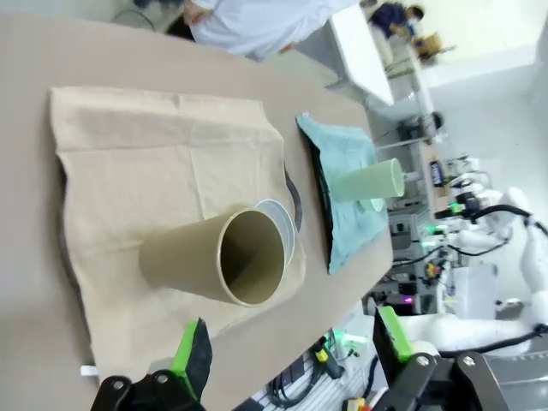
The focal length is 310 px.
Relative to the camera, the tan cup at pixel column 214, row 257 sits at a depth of 23cm.
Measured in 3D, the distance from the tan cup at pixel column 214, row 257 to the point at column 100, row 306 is 17cm.
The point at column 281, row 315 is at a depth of 54cm.
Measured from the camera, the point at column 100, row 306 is 29cm away.
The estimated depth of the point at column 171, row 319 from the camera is 35cm.
